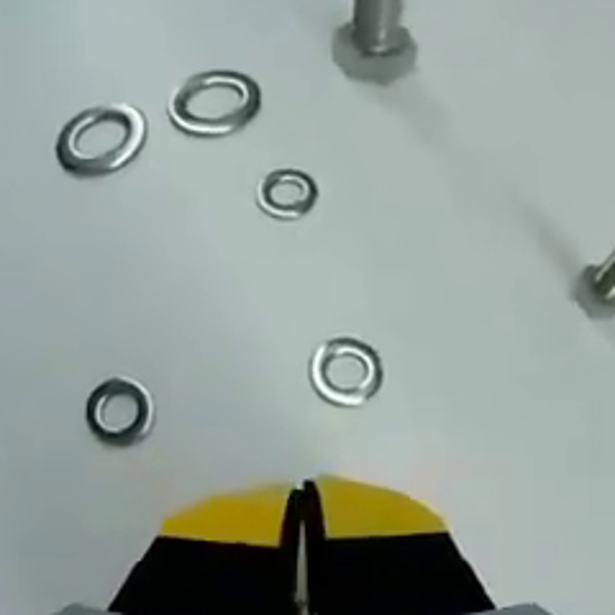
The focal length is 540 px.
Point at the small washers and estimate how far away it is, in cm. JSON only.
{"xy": [347, 367], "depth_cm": 13.8}
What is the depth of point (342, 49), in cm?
21.1
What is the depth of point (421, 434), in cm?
12.6
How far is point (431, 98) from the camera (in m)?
0.192
